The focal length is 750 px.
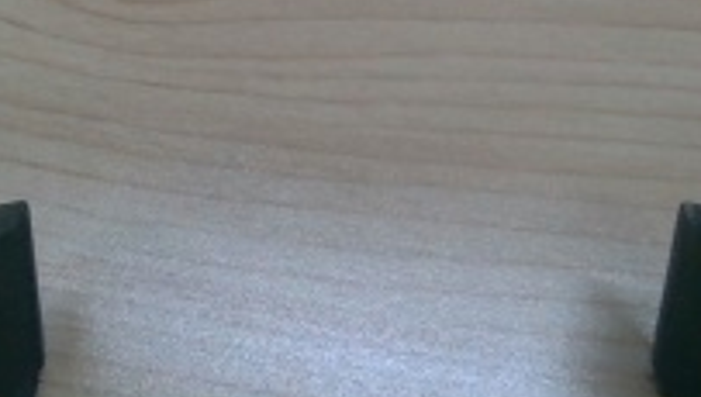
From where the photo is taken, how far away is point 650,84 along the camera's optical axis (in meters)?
0.129

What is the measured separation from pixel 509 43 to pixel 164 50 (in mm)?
59

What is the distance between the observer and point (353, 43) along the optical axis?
0.129 m

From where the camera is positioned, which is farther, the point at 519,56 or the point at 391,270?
the point at 519,56

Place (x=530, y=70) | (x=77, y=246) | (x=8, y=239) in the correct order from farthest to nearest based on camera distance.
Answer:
(x=530, y=70)
(x=77, y=246)
(x=8, y=239)

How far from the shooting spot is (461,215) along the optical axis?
0.377ft

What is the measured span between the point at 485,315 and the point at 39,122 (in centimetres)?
7.5

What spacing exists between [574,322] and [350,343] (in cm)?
3.2

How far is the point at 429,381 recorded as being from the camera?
10.2 cm

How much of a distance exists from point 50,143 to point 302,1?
0.164 feet

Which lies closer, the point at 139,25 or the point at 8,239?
the point at 8,239

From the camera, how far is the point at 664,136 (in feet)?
0.410

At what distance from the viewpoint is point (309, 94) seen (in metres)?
0.123

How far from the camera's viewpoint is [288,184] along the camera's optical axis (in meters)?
0.115

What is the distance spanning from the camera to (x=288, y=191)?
0.375ft

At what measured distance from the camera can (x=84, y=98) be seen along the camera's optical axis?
119 millimetres

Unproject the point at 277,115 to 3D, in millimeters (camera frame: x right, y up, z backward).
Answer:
(-12, 13, -121)

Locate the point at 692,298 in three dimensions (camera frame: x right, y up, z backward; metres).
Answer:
(0.037, -0.011, -0.086)

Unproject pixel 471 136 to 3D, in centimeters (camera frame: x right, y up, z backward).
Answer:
(1.9, 1.0, -12.2)

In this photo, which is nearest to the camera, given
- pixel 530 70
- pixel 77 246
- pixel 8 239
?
pixel 8 239

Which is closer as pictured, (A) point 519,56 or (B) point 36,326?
(B) point 36,326

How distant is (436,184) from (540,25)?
1.50 inches

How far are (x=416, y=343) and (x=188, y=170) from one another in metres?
0.043
